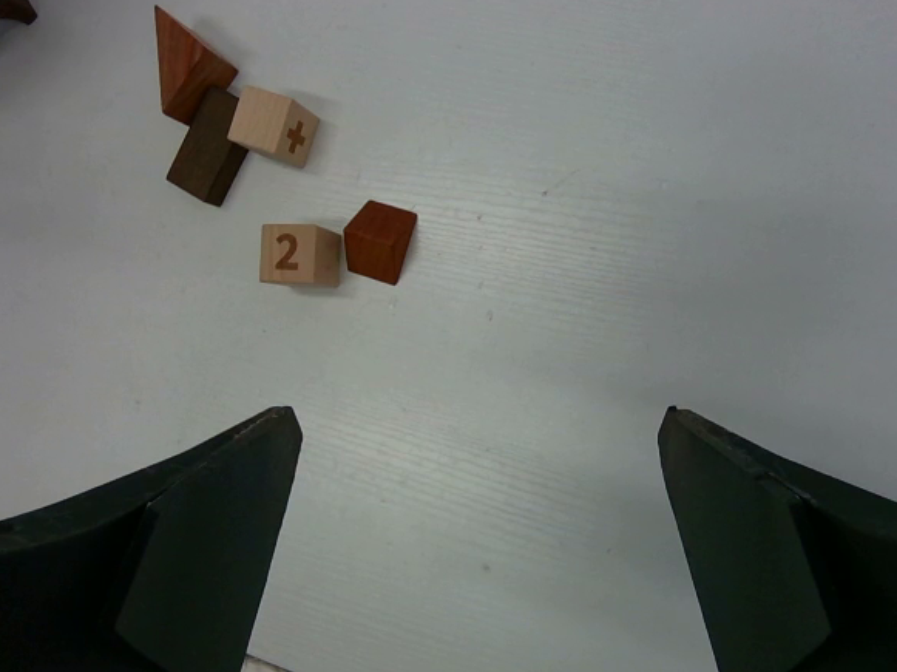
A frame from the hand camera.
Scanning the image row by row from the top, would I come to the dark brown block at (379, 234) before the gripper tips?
yes

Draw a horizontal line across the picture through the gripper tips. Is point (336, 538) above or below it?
below

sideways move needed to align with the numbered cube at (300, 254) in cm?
left: 8.8 centimeters

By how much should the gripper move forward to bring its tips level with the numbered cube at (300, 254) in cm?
14.7 centimeters

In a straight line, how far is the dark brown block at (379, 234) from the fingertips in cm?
18.0 centimeters

